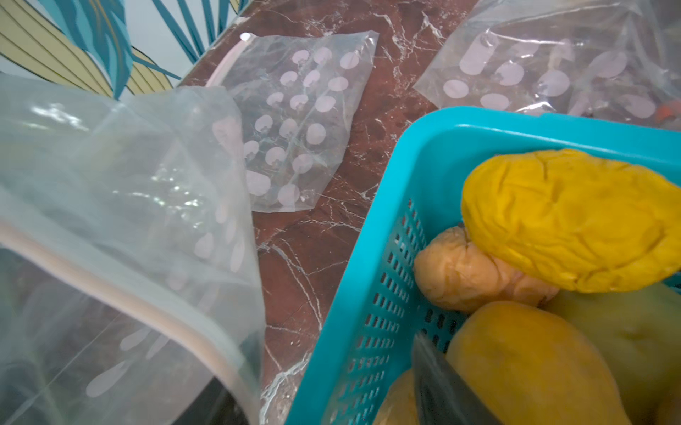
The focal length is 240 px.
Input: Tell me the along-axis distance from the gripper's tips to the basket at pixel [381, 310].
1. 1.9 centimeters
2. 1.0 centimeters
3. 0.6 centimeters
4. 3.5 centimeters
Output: 4.
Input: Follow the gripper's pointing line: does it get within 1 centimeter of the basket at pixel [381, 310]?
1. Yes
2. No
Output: 2.
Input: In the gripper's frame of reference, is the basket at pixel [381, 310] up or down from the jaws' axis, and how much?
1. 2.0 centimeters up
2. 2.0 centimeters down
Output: 2.
